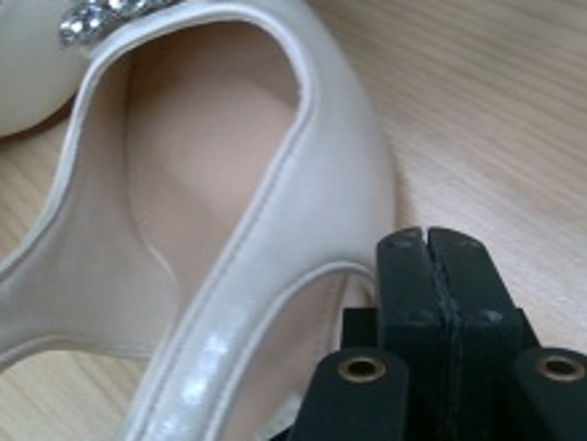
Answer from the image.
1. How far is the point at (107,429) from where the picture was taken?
Roughly 16.4cm
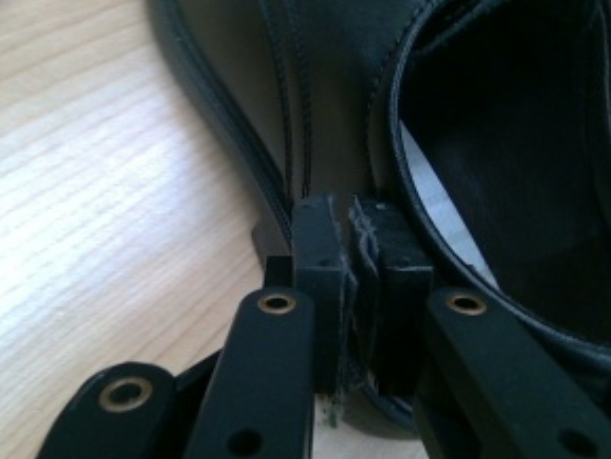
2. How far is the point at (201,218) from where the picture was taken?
Roughly 16.4cm
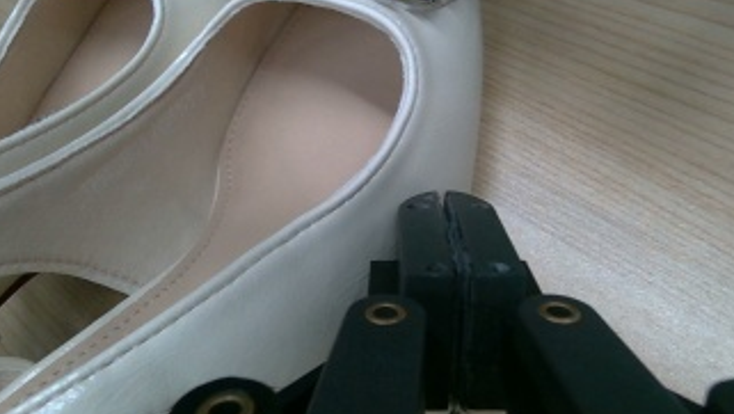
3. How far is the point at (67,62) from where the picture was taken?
Roughly 17.7cm
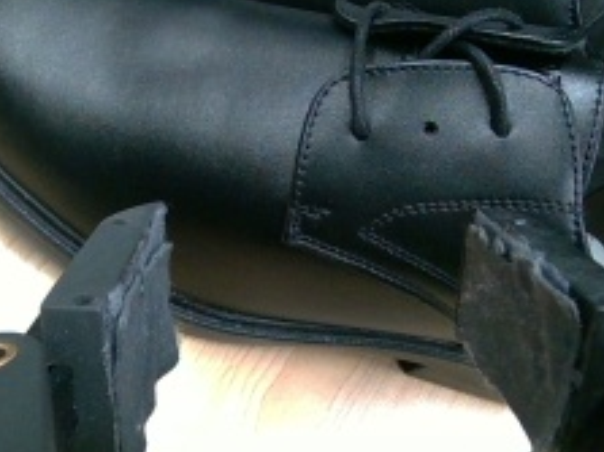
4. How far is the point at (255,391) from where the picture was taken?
Roughly 19.5cm
